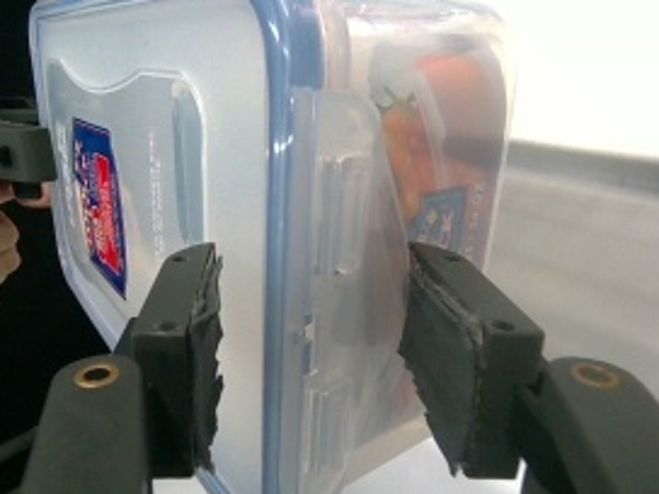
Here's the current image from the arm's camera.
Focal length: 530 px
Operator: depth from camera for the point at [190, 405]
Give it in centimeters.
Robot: It's about 7 centimeters away.
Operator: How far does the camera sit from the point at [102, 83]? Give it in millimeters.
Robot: Estimated at 175 millimeters.
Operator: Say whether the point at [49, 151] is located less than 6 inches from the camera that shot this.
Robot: no
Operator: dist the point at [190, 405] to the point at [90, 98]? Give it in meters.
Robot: I'd say 0.16 meters.
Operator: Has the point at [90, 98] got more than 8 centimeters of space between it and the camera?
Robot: yes
